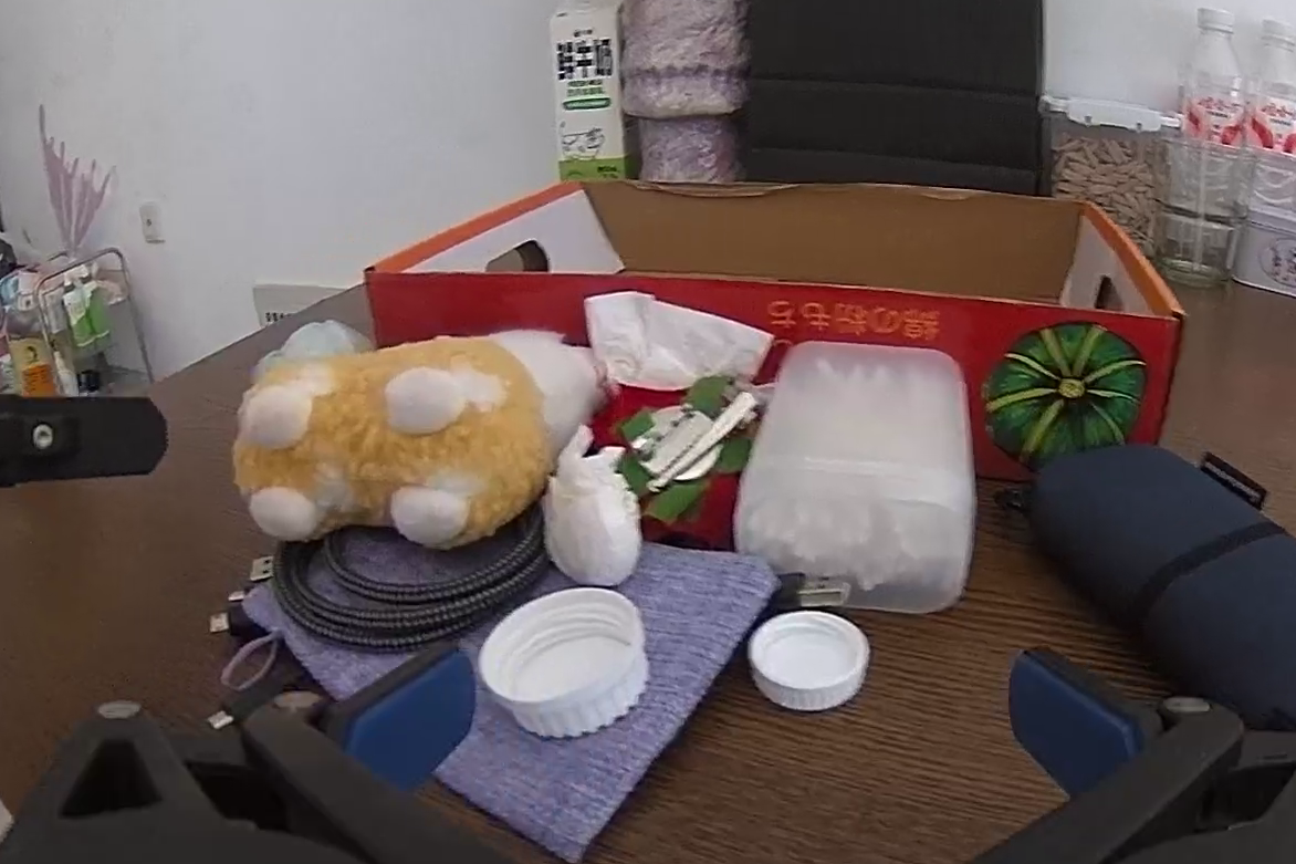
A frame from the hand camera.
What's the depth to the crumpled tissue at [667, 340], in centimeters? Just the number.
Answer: 28.4
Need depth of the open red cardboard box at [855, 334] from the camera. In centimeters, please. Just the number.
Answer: 28.4
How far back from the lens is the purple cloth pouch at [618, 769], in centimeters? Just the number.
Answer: 17.6
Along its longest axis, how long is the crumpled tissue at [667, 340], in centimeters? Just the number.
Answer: 6.3
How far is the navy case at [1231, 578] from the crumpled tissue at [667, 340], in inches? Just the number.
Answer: 7.8
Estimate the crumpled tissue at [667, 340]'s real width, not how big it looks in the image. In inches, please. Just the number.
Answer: 1.2
